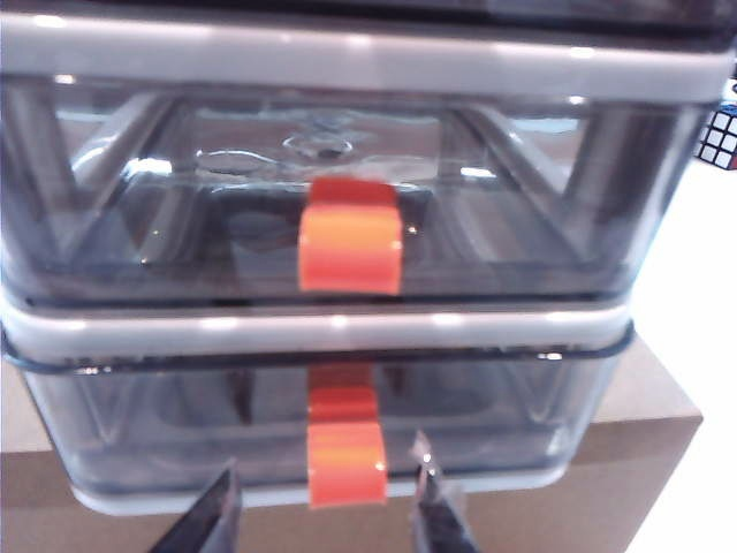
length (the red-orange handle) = 3.0 cm
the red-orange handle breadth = 1.7 cm
